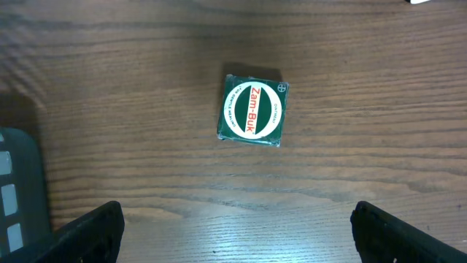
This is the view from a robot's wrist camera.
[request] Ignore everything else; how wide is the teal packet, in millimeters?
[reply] 61 mm
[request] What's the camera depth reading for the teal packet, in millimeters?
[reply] 230 mm
